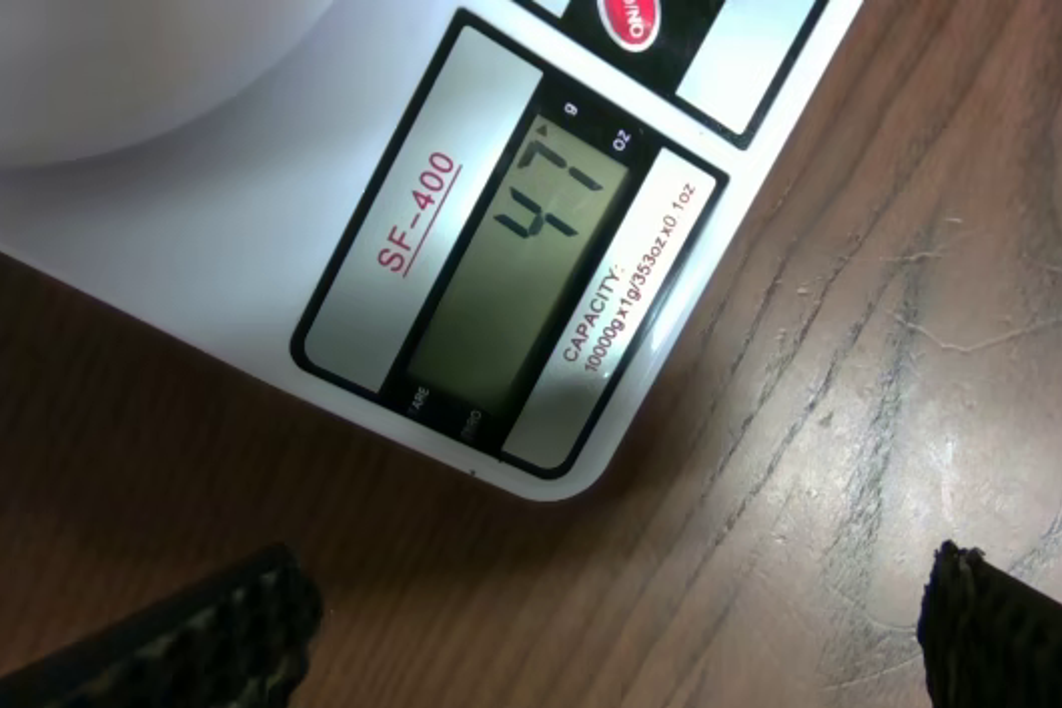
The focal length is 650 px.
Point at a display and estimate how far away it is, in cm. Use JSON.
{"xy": [562, 183], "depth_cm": 12.1}
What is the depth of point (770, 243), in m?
0.14
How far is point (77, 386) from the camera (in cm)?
13.5
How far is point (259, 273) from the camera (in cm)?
11.4
